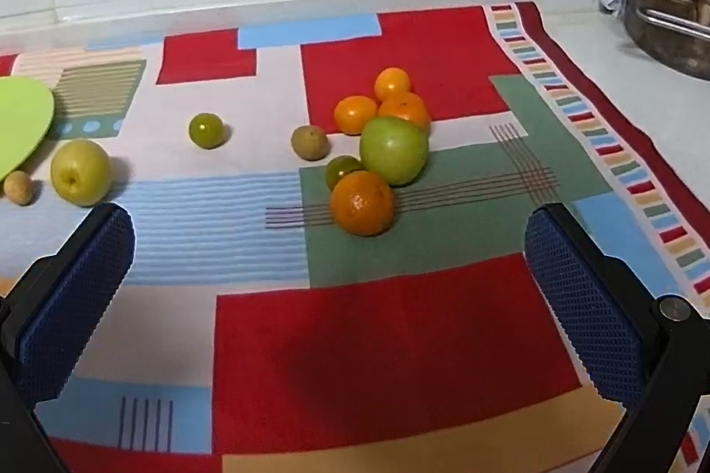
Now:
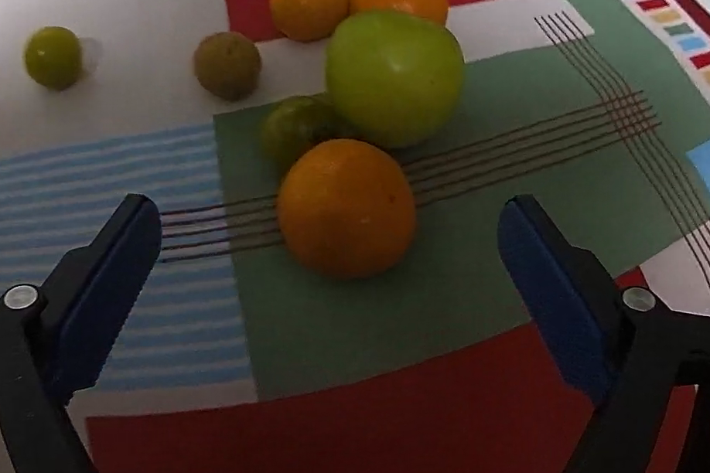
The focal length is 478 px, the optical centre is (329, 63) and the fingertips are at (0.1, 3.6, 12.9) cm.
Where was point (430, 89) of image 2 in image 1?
[408, 156]
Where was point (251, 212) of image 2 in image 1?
[317, 210]
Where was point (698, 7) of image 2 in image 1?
[620, 117]
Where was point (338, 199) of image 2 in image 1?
[356, 195]
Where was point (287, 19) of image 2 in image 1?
[342, 122]
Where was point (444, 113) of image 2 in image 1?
[417, 170]
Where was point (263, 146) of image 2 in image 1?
[325, 180]
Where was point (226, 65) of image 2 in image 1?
[308, 143]
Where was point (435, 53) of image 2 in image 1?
[411, 139]
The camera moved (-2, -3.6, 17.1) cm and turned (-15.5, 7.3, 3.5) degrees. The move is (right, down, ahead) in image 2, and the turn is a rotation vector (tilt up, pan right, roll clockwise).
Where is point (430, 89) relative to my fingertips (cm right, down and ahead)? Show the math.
In image 1: (408, 156)
Lens distortion: small
Without the rotation = (408, 156) rotated by (15.5, -7.3, -3.5) degrees = (347, 22)
Disparity in x = 347 - 430 = -83 px
Pixels from centre = 347 - 329 = 18 px
Depth = (focal length × move right - pixels from centre × move ahead) / disparity = (478 × (-2) - 18 × 17.1) / (-83) = (-956 - 307.8) / (-83) = -1263.8 / (-83) = 15.2 cm
Right of the camera = (x - centre x) × depth / focal length = (430 - 329) × 15.2 / 478 = 3.2 cm
Down from the camera = (y - centre y) × depth / focal length = (89 - 63) × 15.2 / 478 = 0.8 cm
Offset = (right, down, depth) - fingertips = (3.2, 0.8, 15.2) - (0.1, 3.6, 12.9) = (3.1, -2.8, 2.3) cm
Is that point where the fingertips would close? no
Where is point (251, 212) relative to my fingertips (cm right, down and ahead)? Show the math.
In image 1: (317, 210)
Lens distortion: small
Without the rotation = (317, 210) rotated by (15.5, -7.3, -3.5) degrees = (262, 79)
Disparity in y = 79 - 212 = -133 px
Pixels from centre = 79 - 63 = 16 px
Depth = (focal length × move down - pixels from centre × move ahead) / disparity = (478 × (-3.6) - 16 × 17.1) / (-133) = (-1720.8 - 273.6) / (-133) = -1994.4 / (-133) = 15.0 cm
Right of the camera ≈ -2.6 cm
Down from the camera ≈ 4.9 cm
Offset = (right, down, depth) - fingertips = (-2.6, 4.9, 15.0) - (0.1, 3.6, 12.9) = (-2.7, 1.3, 2.1) cm
Is that point where the fingertips would close? no
